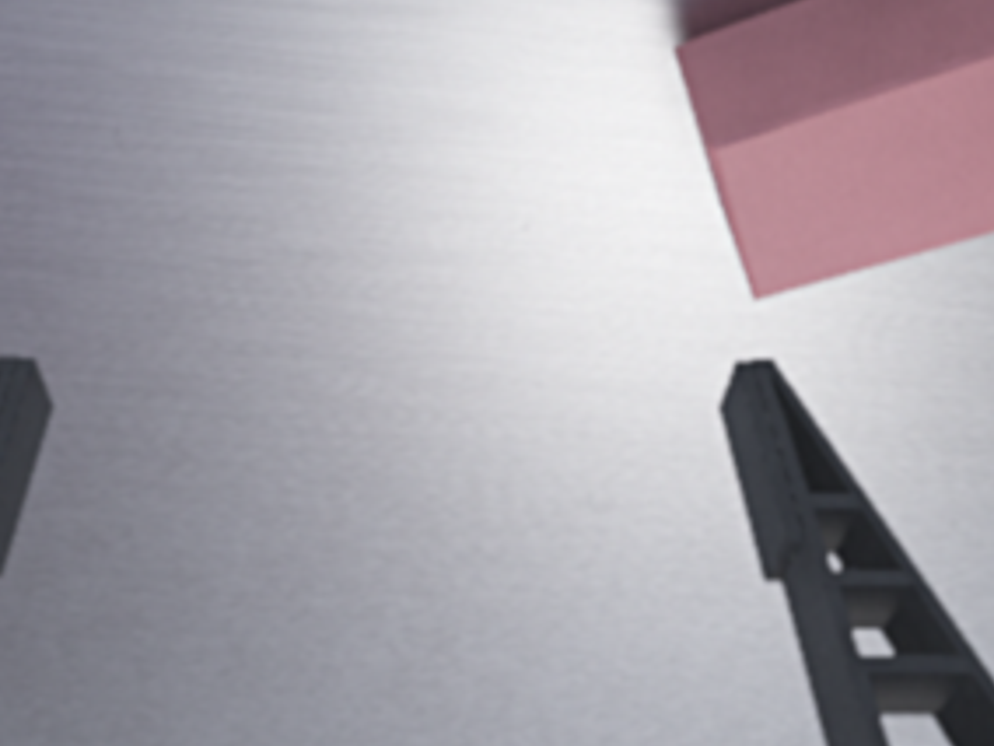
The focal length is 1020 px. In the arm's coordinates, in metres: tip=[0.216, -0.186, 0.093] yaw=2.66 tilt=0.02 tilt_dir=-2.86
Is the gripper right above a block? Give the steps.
Block: at (890, 113)
Going straight down, the gripper lands at: (383, 25)
Error right in the image ≈ 0.088 m
Error up in the image ≈ 0.001 m
Image right, in the arm's axes = (cos(yaw), sin(yaw)) = (cos(2.66), sin(2.66)) = (-0.886, 0.463)
Image up, in the arm's axes = (-sin(yaw), cos(yaw)) = (-0.463, -0.886)
Move = error right × image right + error up × image up = 0.088 × (-0.886, 0.463) + 0.001 × (-0.463, -0.886) = (-0.078, 0.040) m
New position = tip + move = (0.216, -0.186) + (-0.078, 0.040) = (0.138, -0.146) m
Length of the move = √((-0.078)² + 0.040²) = 0.088 m
Lined up (within 0.02 m)? 0.088 ≥ 0.02, so no
